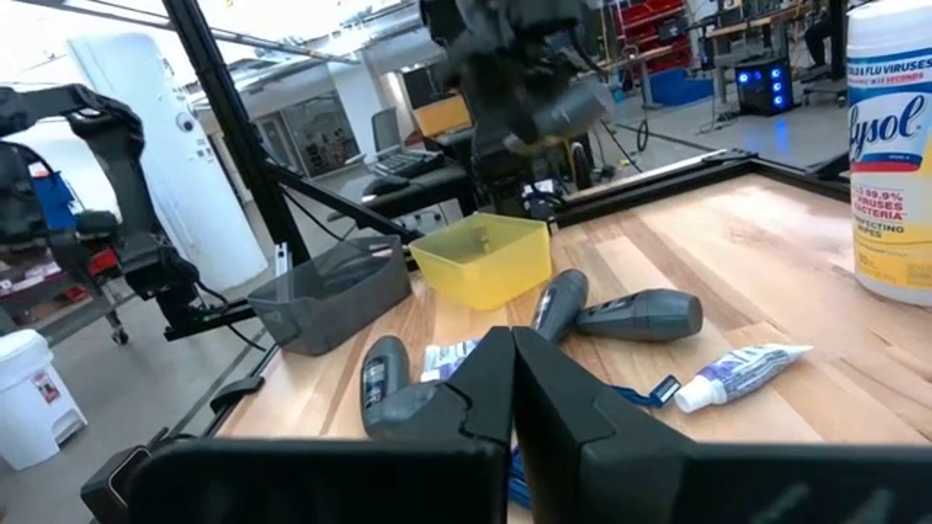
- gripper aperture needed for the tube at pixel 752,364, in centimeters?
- 2.8 cm
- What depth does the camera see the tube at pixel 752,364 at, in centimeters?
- 32.2 cm
